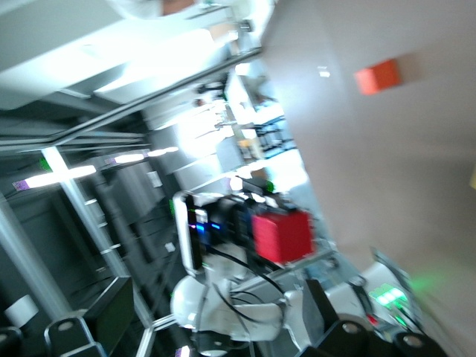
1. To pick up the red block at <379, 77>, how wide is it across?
about 0.048 metres
